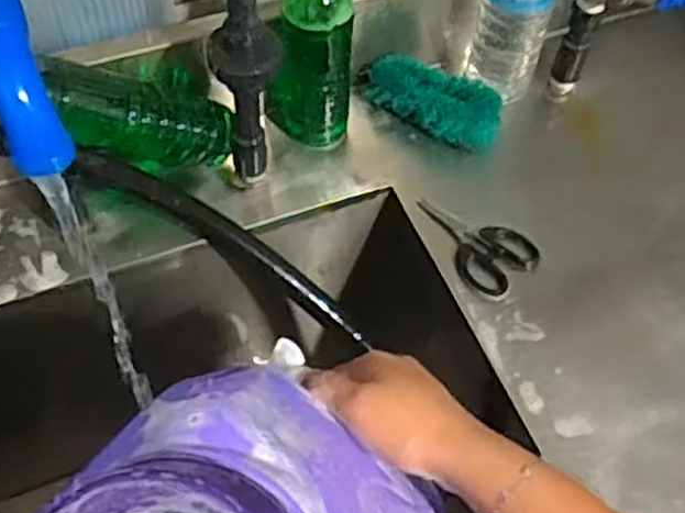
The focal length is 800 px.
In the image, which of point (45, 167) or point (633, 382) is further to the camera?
point (633, 382)

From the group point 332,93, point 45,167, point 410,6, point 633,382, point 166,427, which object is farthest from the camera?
point 410,6

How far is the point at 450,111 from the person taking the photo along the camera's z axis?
2.286ft

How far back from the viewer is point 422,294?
0.699 metres

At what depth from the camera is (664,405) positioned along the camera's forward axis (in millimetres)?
589

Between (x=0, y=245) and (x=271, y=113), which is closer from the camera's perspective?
(x=0, y=245)

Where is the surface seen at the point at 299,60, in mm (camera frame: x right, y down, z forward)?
(-35, -159, 660)

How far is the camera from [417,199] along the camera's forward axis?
688mm

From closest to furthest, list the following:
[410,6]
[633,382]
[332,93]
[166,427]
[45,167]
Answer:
[45,167] → [166,427] → [633,382] → [332,93] → [410,6]

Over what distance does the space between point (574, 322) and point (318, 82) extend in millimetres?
287

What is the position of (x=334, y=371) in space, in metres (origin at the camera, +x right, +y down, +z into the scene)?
(-0.004, 0.066, 0.457)

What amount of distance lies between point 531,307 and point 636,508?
0.551ft

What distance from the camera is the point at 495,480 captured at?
402 millimetres

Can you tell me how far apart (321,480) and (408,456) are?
7.8 centimetres

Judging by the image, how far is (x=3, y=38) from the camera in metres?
0.257

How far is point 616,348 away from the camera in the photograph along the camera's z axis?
2.027ft

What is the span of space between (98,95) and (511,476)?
399mm

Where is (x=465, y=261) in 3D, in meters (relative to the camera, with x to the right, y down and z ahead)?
(0.099, 0.005, 0.646)

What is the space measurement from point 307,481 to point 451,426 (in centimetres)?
10.2

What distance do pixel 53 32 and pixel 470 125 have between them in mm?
345

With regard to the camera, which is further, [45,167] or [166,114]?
[166,114]

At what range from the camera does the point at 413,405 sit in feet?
1.381

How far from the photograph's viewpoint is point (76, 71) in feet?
1.917
